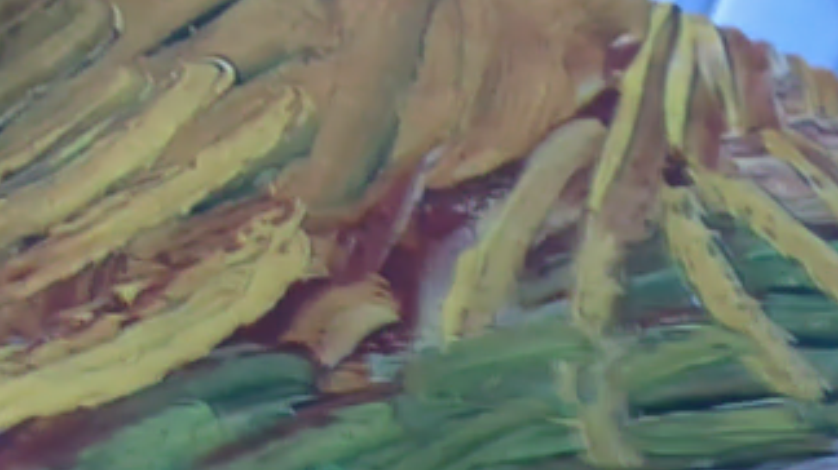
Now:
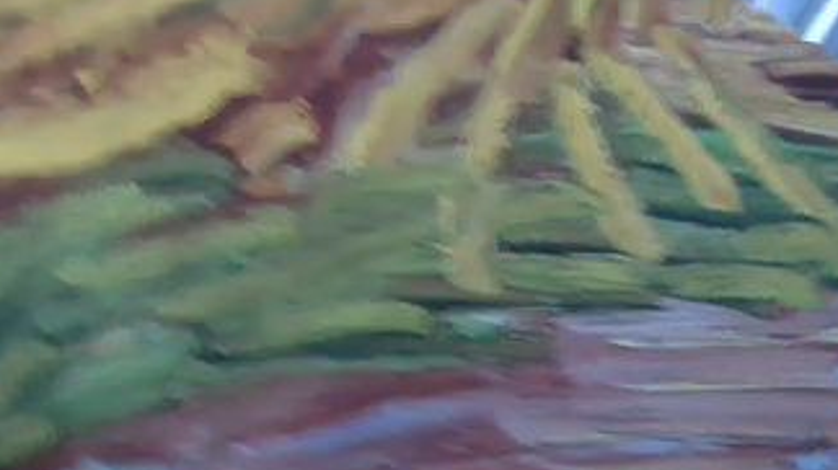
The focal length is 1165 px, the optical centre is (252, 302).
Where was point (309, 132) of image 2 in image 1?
[389, 312]
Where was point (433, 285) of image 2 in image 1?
[564, 466]
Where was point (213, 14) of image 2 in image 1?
[257, 195]
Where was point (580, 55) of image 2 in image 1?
[684, 176]
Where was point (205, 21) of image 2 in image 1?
[250, 205]
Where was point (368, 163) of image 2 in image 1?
[462, 337]
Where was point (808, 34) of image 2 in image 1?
out of view
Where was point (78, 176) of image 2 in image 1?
[134, 403]
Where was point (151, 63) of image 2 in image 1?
[198, 262]
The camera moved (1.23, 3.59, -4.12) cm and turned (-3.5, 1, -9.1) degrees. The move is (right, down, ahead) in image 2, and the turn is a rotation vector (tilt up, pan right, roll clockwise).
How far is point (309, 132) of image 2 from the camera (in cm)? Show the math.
Match in image 1: (389, 312)
Lens distortion: small
Without the rotation = (389, 312) rotated by (3.5, -1, 9.1) degrees = (371, 261)
Shift in y = 261 - 132 = 129 px
Pixels from centre = 261 - 302 = -41 px
Depth = (focal length × move down - pixels from centre × move ahead) / shift = (1165 × 3.59 - (-41) × (-4.12)) / 129 = (4182.35 - 168.92) / 129 = 4013.43 / 129 = 31.1 cm
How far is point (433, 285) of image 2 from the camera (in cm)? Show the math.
Match in image 1: (564, 466)
Lens distortion: small
Without the rotation = (564, 466) rotated by (3.5, -1, 9.1) degrees = (516, 439)
Shift in y = 439 - 285 = 154 px
Pixels from centre = 439 - 302 = 137 px
Depth = (focal length × move down - pixels from centre × move ahead) / shift = (1165 × 3.59 - 137 × (-4.12)) / 154 = (4182.35 - (-564.44)) / 154 = 4746.79 / 154 = 30.8 cm
